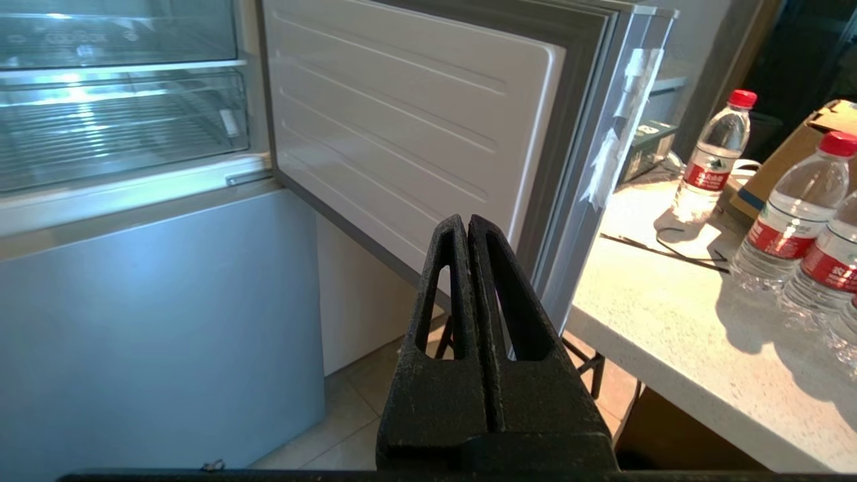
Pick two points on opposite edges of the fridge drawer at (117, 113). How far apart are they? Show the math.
Real span ~ 14.6 cm
Opposite edges: (110, 74), (127, 170)
Span in the image = sqrt((127 - 110)**2 + (170 - 74)**2) = 97 px
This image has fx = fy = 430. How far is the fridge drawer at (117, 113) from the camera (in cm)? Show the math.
Distance from the camera = focal length * real span / span in the image = 430 * 14.6 / 97 = 64.7 cm
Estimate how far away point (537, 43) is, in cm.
34.0
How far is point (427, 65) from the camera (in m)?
0.43
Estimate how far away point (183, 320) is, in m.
0.80
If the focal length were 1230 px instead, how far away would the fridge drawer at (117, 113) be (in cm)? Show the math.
Distance from the camera = focal length * real span / span in the image = 1230 * 14.6 / 97 = 185.1 cm
